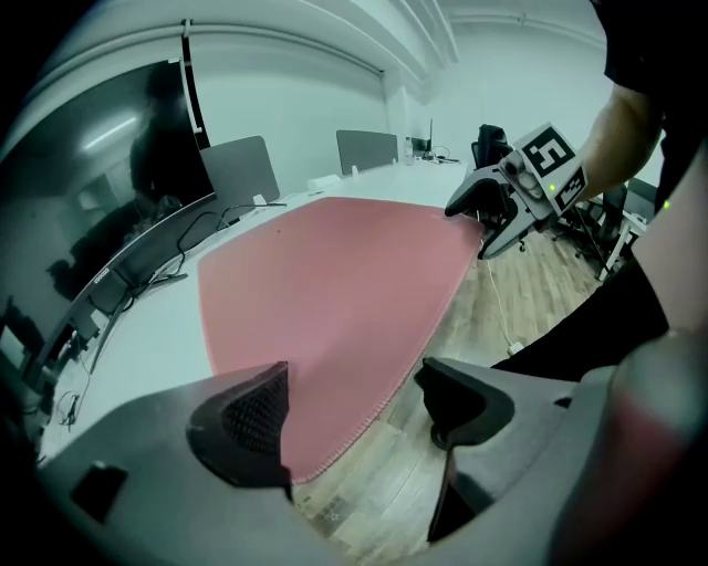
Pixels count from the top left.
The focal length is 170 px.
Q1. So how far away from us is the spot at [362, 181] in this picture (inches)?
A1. Depth: 25.3 in.

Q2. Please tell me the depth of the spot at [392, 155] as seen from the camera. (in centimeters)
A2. The depth is 115.3 cm.

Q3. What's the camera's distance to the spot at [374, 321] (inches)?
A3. 4.3 in or so.

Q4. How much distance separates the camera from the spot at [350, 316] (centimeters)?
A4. That's 11.2 cm.

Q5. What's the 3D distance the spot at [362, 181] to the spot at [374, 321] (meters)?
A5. It comes to 0.696 m.

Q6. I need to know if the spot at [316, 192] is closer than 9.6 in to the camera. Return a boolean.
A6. false

